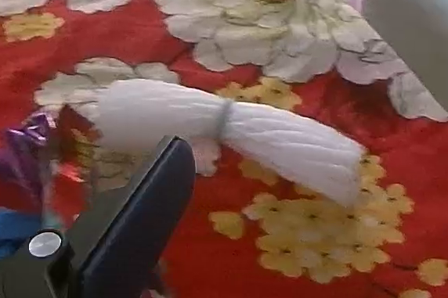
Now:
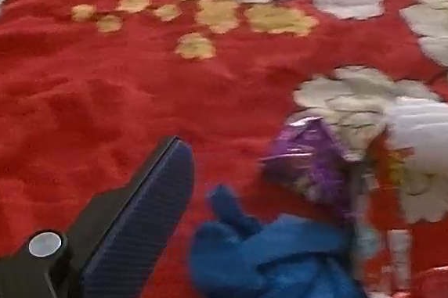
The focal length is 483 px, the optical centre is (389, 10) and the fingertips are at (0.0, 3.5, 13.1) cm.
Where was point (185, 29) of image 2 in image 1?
out of view
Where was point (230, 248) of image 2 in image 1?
out of view
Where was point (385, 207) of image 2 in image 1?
[71, 192]
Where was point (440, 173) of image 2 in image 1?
[154, 153]
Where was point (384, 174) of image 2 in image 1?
[74, 159]
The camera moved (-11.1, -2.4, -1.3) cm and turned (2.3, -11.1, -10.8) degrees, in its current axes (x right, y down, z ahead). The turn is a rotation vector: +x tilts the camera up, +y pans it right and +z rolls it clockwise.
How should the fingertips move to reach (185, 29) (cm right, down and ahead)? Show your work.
Match in image 1: out of view, so can't triangulate
Depth ≈ 27.0 cm
Right of the camera ≈ -12.2 cm
Down from the camera ≈ 1.1 cm
From the fingertips = (right, down, depth) - fingertips = (-12.2, 1.1, 27.0) - (0.0, 3.5, 13.1) = (-12.2, -2.4, 13.9) cm
Between the fingers? no
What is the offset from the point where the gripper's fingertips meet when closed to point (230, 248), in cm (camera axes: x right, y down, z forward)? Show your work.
Match in image 1: out of view, so can't triangulate
Depth ≈ 15.9 cm
Right of the camera ≈ -6.0 cm
Down from the camera ≈ 9.0 cm
From the fingertips = (right, down, depth) - fingertips = (-6.0, 9.0, 15.9) - (0.0, 3.5, 13.1) = (-6.0, 5.5, 2.8) cm
Between the fingers? no
